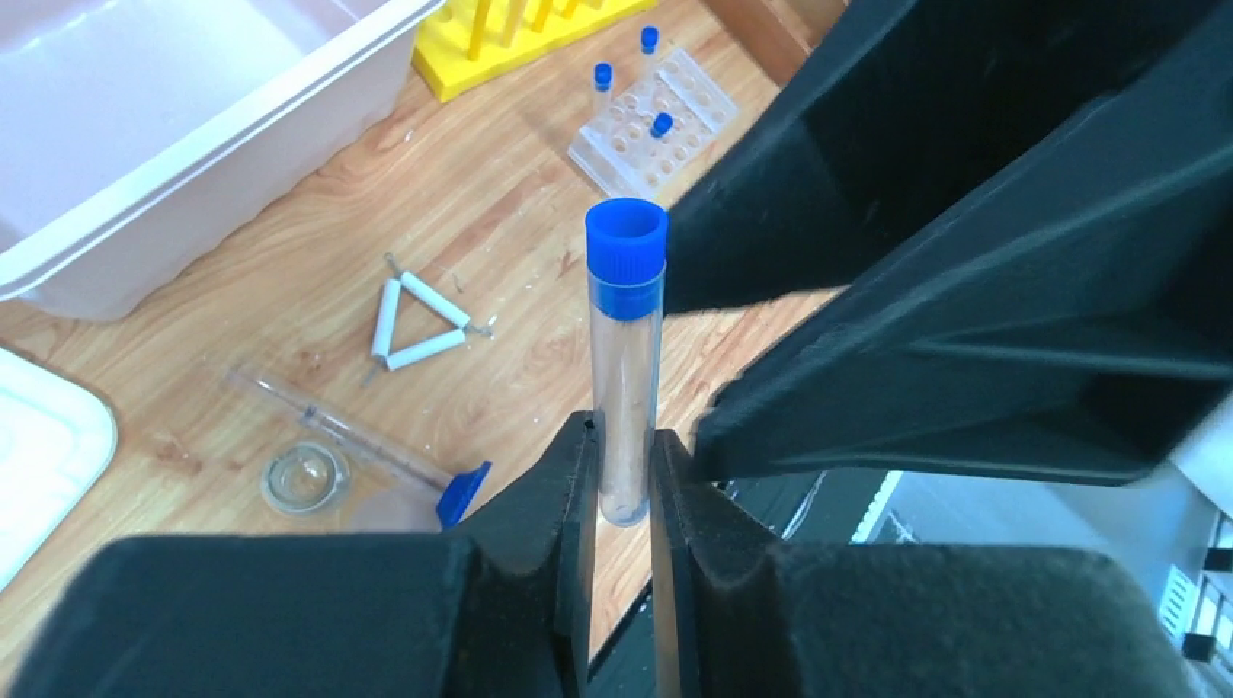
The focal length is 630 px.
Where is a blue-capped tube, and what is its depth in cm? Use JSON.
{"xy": [627, 221], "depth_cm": 9.6}
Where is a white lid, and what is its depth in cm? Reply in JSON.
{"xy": [57, 425], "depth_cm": 34.5}
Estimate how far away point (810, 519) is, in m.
0.512
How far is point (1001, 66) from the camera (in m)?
0.116
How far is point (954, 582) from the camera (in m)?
0.033
